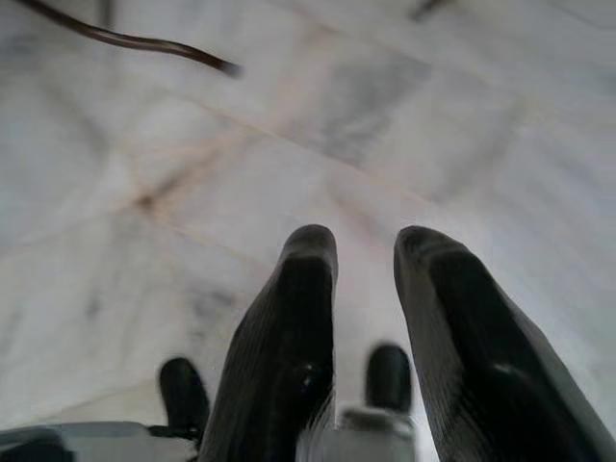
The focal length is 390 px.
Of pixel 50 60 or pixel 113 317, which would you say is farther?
pixel 50 60

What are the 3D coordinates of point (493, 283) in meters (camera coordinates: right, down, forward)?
(0.034, 0.011, 0.070)

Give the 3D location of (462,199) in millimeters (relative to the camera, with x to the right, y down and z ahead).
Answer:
(272, -41, 670)

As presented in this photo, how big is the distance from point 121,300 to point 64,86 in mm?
507

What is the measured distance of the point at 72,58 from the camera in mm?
872

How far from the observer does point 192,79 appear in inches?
32.40

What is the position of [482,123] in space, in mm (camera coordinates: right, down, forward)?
(344, -193, 748)

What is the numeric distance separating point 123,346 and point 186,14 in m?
0.706

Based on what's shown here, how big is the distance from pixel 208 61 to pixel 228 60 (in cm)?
7.2

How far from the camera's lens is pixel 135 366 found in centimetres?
67.0

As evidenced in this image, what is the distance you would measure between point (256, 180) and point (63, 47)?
1.875 feet

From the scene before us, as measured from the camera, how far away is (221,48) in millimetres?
830

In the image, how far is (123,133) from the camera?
2.679 ft

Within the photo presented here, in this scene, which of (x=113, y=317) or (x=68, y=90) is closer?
(x=113, y=317)

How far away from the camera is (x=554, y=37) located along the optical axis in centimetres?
79.7

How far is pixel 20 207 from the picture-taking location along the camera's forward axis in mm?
818

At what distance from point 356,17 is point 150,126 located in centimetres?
48.6

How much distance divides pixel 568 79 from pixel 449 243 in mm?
907

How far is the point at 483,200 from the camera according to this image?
2.198 ft

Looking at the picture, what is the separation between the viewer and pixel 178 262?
71.3 centimetres
